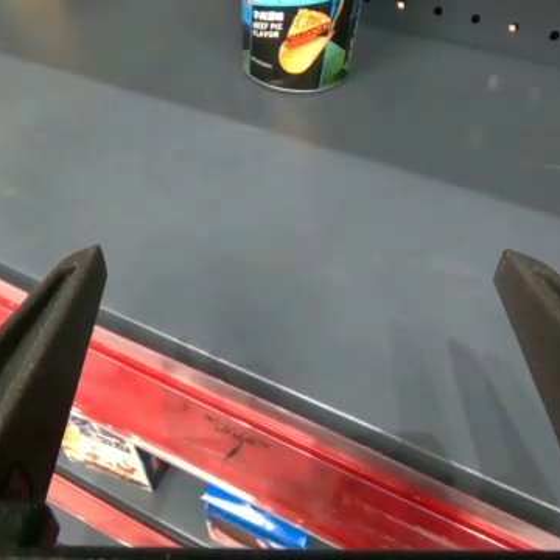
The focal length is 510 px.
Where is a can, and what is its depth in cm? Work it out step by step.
Pixel: (296, 30)
Edges: (243, 45), (350, 45)
Size in pixels = 350 − 243 = 107 px
Actual size ≈ 6.0 cm
Depth = focal length × actual size ÷ size in pixels = 510 × 6.0 ÷ 107 = 28.6 cm
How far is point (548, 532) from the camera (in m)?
0.15
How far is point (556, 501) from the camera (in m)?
0.15
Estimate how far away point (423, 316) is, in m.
0.19
